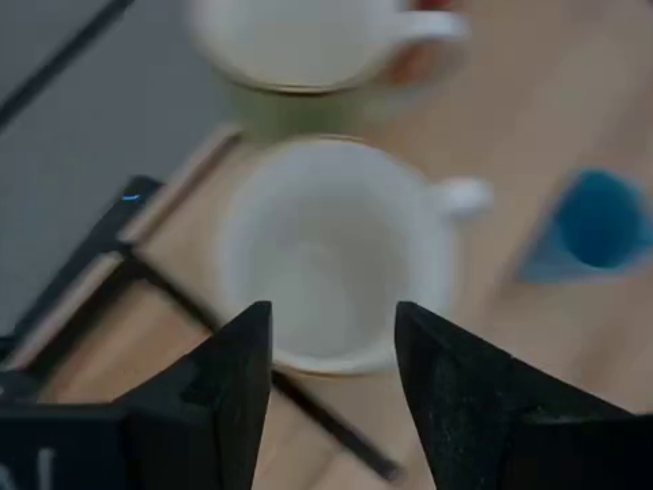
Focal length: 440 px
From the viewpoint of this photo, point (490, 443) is 6.6 centimeters away.
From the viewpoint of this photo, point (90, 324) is 39.5 centimeters away.
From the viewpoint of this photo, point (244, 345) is 7.9 centimeters away.
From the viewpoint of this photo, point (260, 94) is 19.2 centimeters away.
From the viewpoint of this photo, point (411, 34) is 21.5 centimeters away.
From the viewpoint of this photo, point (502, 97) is 31.5 centimeters away.
